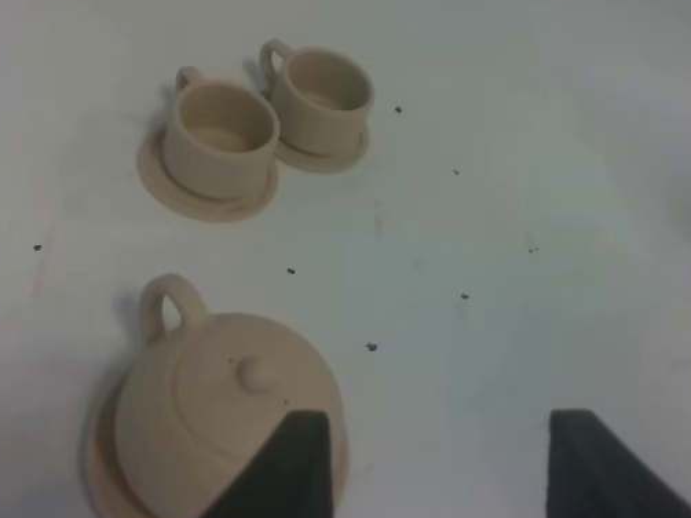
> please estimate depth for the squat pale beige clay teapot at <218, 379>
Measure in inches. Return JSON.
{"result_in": 12.2}
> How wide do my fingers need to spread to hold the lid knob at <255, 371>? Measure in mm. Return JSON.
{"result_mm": 14}
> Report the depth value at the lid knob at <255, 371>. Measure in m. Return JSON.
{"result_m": 0.312}
